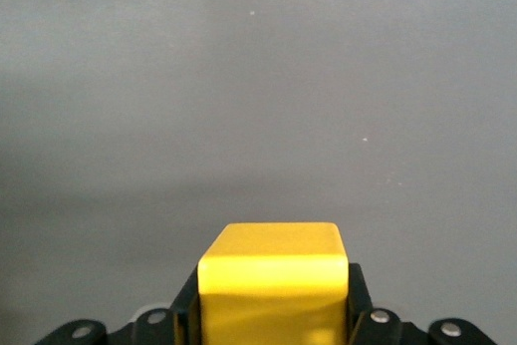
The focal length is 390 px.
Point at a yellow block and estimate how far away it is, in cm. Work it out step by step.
Pixel: (271, 279)
Opposite edges: (201, 306), (345, 306)
Size in the image = 345 − 201 = 144 px
Real size ≈ 4.7 cm
Depth = focal length × real size / size in the image = 390 × 4.7 / 144 = 12.7 cm
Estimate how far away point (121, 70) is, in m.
0.540
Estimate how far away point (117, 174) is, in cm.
57.8
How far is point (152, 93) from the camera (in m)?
0.546
